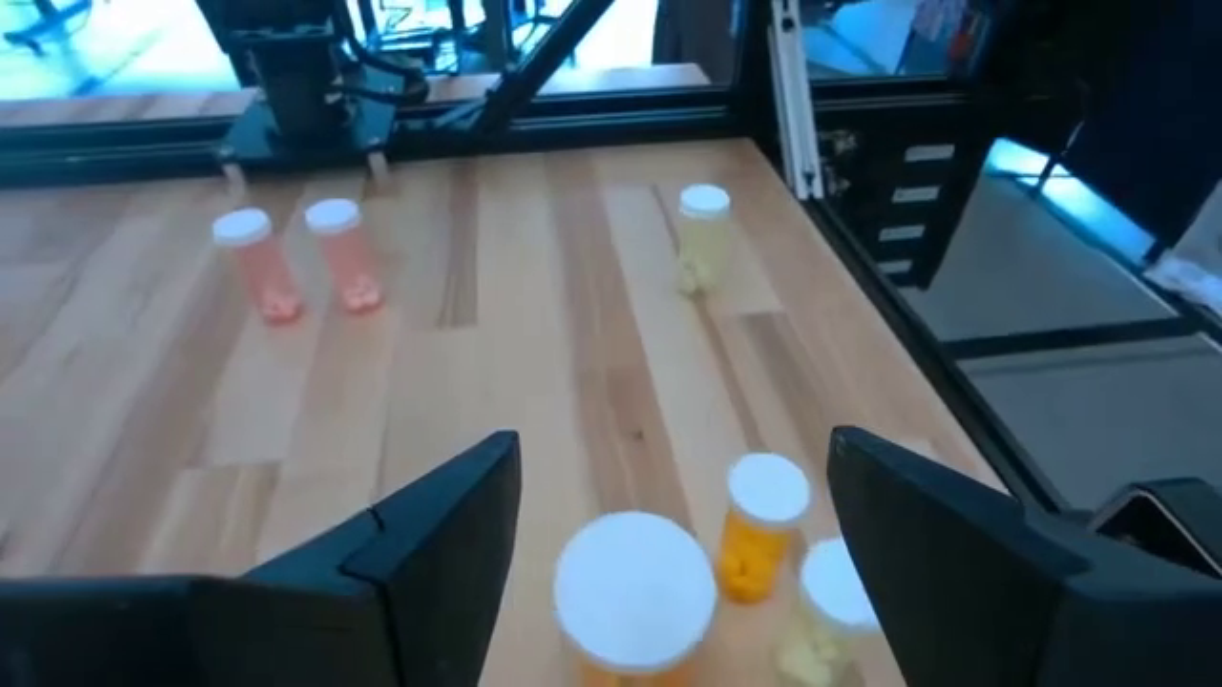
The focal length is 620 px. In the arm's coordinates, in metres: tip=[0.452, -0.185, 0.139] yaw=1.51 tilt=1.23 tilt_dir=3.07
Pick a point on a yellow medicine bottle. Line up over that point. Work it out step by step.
Yellow medicine bottle: at (770, 487)
Going straight down, the gripper lands at: (652, 644)
Gap right in the picture ≈ 0.040 m
Gap up in the picture ≈ 0.053 m
Picture right, in the arm's axes = (cos(yaw), sin(yaw)) = (cos(1.51), sin(1.51)) = (0.061, 0.998)
Picture up, in the arm's axes = (-sin(yaw), cos(yaw)) = (-0.998, 0.061)
Move = gap right × picture right + gap up × picture up = 0.040 × (0.061, 0.998) + 0.053 × (-0.998, 0.061) = (-0.050, 0.043) m
Goal = tip + move = (0.452, -0.185) + (-0.050, 0.043) = (0.402, -0.142) m
Distance to move = √((-0.050)² + 0.043²) = 0.066 m
Already lined up (within 0.02 m)? 0.066 ≥ 0.02, so no
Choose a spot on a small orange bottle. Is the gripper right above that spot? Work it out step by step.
Small orange bottle: at (333, 216)
Going straight down, the gripper lands at: (652, 644)
Gap right in the picture ≈ -0.160 m
Gap up in the picture ≈ 0.223 m
Picture right, in the arm's axes = (cos(yaw), sin(yaw)) = (cos(1.51), sin(1.51)) = (0.061, 0.998)
Picture up, in the arm's axes = (-sin(yaw), cos(yaw)) = (-0.998, 0.061)
Move = gap right × picture right + gap up × picture up = -0.160 × (0.061, 0.998) + 0.223 × (-0.998, 0.061) = (-0.232, -0.146) m
Goal = tip + move = (0.452, -0.185) + (-0.232, -0.146) = (0.220, -0.331) m
Distance to move = √((-0.232)² + (-0.146)²) = 0.274 m
Lined up (within 0.02 m)? 0.274 ≥ 0.02, so no
